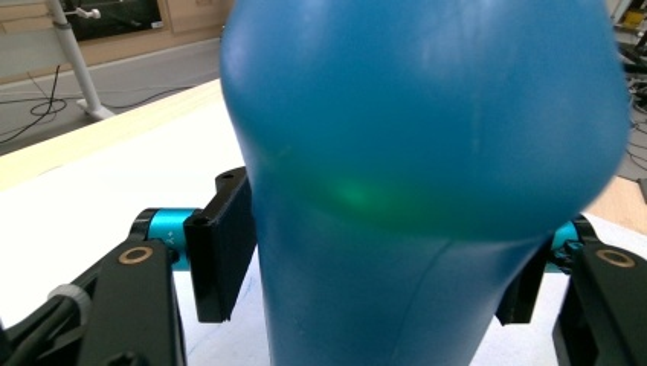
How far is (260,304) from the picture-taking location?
0.19 meters

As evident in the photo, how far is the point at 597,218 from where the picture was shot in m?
0.28

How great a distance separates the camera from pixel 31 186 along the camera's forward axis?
0.805 feet

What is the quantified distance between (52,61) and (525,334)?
145.3 centimetres

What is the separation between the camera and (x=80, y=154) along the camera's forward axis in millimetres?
306

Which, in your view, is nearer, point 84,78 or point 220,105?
point 220,105

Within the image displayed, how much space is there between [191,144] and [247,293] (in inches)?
6.83

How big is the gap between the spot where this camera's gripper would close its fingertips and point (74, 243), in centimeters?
19.5

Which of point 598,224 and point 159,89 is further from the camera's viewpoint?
point 159,89

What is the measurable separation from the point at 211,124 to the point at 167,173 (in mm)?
87

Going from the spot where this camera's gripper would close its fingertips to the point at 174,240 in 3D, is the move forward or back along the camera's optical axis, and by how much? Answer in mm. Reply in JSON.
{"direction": "back", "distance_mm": 35}

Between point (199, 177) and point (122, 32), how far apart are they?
1.70 meters

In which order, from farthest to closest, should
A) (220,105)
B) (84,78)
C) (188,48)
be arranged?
(188,48) > (84,78) > (220,105)

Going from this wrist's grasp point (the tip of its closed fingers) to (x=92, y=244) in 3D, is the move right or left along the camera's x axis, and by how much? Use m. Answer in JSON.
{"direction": "left", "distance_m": 0.157}

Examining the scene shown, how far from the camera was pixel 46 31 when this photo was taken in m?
1.04

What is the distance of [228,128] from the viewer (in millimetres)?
336

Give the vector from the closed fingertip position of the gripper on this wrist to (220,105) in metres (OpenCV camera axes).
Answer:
(-0.127, -0.095, 0.263)

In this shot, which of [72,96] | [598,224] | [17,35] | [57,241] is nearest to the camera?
[57,241]

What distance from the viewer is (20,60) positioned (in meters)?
1.04

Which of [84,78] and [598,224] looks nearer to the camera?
[598,224]

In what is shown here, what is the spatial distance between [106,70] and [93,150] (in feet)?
5.54

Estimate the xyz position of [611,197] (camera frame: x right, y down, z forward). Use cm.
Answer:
(26.9, 1.4, 30.8)

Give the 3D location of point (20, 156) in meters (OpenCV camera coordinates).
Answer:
(-0.275, -0.024, 0.299)

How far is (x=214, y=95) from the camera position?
1.324 feet

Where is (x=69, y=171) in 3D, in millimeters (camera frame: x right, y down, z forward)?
(-204, -9, 264)

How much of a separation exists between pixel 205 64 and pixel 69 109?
2.381 ft

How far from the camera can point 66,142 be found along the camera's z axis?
321mm
